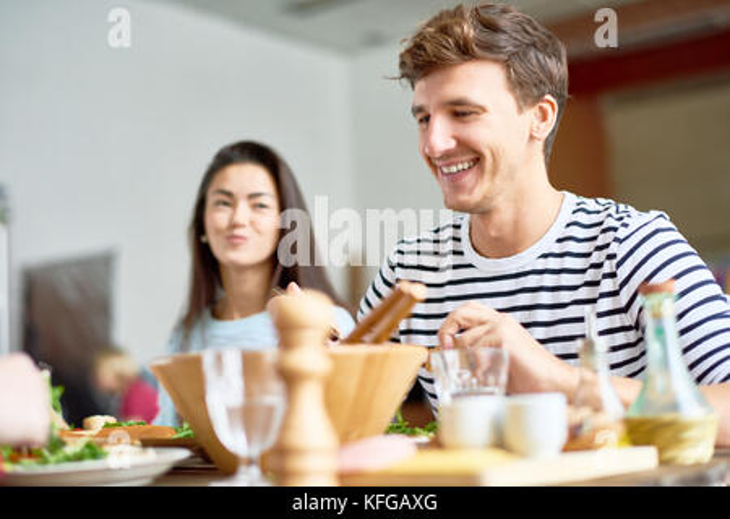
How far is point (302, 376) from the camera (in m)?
0.595
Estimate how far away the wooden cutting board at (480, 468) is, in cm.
67.1
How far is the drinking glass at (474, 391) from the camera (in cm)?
82.8
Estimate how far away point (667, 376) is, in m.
0.773
